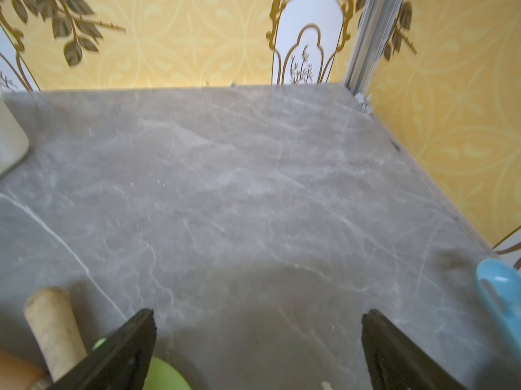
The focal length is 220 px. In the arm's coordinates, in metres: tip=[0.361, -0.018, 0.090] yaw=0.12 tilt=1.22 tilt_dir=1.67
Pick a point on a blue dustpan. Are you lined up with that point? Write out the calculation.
Blue dustpan: at (511, 320)
Spot straight below the gripper: (248, 358)
Error right in the picture ≈ 0.178 m
Error up in the picture ≈ 0.017 m
Picture right, in the arm's axes = (cos(yaw), sin(yaw)) = (cos(0.12), sin(0.12)) = (0.993, 0.120)
Picture up, in the arm's axes = (-sin(yaw), cos(yaw)) = (-0.120, 0.993)
Move = error right * picture right + error up * picture up = 0.178 * (0.993, 0.120) + 0.017 * (-0.120, 0.993) = (0.175, 0.038) m
New position = tip + move = (0.361, -0.018) + (0.175, 0.038) = (0.536, 0.020) m
Distance to move = sqrt(0.175^2 + 0.038^2) = 0.179 m
Lined up (within 0.02 m)? 0.179 >= 0.02, so no
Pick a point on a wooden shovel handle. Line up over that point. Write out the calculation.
Wooden shovel handle: at (53, 327)
Spot straight below the gripper: (248, 358)
Error right in the picture ≈ -0.127 m
Error up in the picture ≈ 0.009 m
Picture right, in the arm's axes = (cos(yaw), sin(yaw)) = (cos(0.12), sin(0.12)) = (0.993, 0.120)
Picture up, in the arm's axes = (-sin(yaw), cos(yaw)) = (-0.120, 0.993)
Move = error right * picture right + error up * picture up = -0.127 * (0.993, 0.120) + 0.009 * (-0.120, 0.993) = (-0.127, -0.006) m
New position = tip + move = (0.361, -0.018) + (-0.127, -0.006) = (0.234, -0.024) m
Distance to move = sqrt((-0.127)^2 + (-0.006)^2) = 0.127 m
Already lined up (within 0.02 m)? 0.127 >= 0.02, so no
